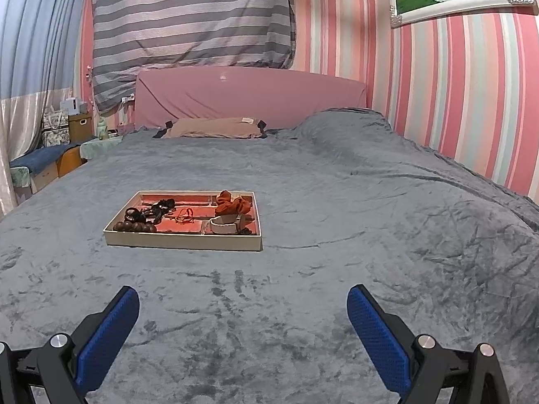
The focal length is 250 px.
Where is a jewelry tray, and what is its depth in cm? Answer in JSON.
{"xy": [191, 236], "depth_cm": 48.5}
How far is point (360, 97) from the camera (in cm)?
187.0
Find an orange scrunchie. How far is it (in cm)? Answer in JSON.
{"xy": [225, 206], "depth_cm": 56.7}
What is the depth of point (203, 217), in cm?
62.4
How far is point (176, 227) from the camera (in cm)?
57.6
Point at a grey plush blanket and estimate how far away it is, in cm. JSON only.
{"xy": [244, 379], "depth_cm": 25.7}
